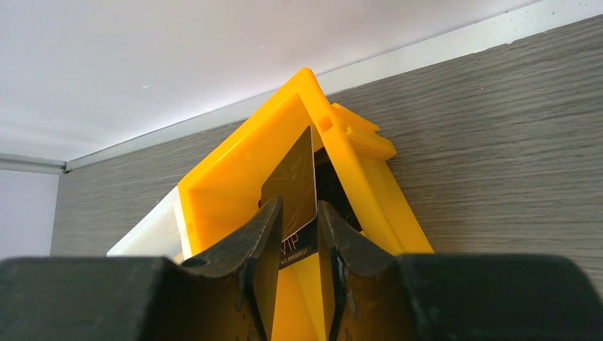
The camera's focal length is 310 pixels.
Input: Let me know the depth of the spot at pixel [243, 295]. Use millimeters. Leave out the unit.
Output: 69
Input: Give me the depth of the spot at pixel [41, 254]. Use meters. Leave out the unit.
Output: 0.648
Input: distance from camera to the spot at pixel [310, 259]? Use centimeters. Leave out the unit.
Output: 22.1
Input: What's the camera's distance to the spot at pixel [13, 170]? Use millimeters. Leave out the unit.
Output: 618
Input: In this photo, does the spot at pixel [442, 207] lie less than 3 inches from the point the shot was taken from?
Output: No
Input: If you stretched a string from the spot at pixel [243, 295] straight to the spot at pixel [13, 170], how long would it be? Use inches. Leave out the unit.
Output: 31.3
